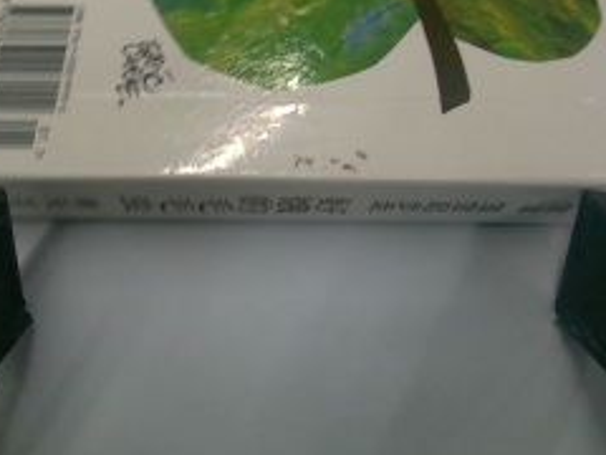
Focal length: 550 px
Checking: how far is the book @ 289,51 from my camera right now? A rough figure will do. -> ~10 centimeters
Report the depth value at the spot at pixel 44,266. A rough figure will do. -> ~9 centimeters
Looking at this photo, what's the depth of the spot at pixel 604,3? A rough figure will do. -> ~11 centimeters
